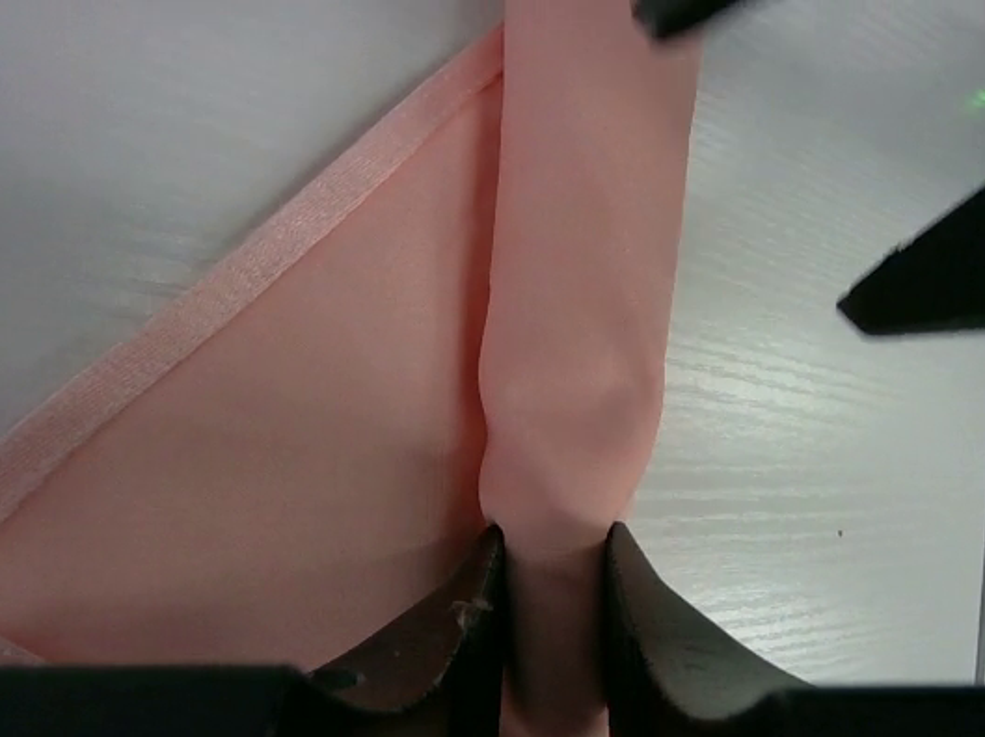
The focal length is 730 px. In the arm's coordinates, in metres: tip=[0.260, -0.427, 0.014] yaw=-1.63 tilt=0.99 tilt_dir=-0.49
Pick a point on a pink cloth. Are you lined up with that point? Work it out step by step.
Pink cloth: at (300, 438)
Where the gripper would land if lowered straight down: (549, 541)
Gap right in the picture ≈ -0.047 m
Gap up in the picture ≈ 0.021 m
Picture right, in the arm's axes = (cos(yaw), sin(yaw)) = (cos(-1.63), sin(-1.63)) = (-0.059, -0.998)
Picture up, in the arm's axes = (-sin(yaw), cos(yaw)) = (0.998, -0.059)
Move = gap right * picture right + gap up * picture up = -0.047 * (-0.059, -0.998) + 0.021 * (0.998, -0.059) = (0.024, 0.046) m
New position = tip + move = (0.260, -0.427) + (0.024, 0.046) = (0.284, -0.381) m
Distance to move = sqrt(0.024^2 + 0.046^2) = 0.052 m
Lined up (within 0.02 m)? 0.052 >= 0.02, so no
